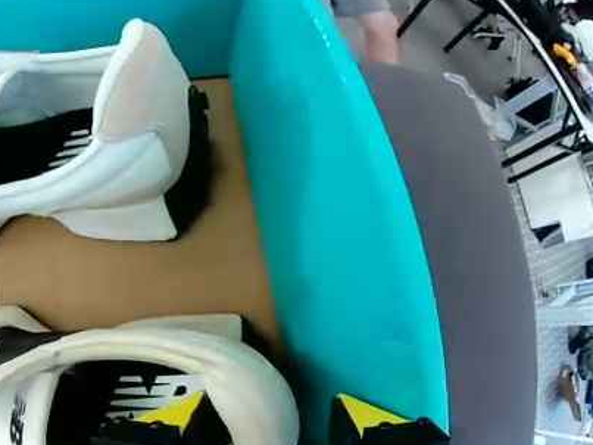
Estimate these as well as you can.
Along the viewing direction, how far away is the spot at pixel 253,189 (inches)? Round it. Close to 8 in.
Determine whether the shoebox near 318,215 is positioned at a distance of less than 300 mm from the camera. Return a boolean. True
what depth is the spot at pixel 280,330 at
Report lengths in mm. The spot at pixel 280,330 sits about 190 mm away.
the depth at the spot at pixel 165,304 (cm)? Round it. About 18 cm from the camera.
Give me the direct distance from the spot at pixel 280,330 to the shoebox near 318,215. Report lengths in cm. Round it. My estimate is 10 cm.
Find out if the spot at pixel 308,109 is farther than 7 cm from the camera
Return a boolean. True
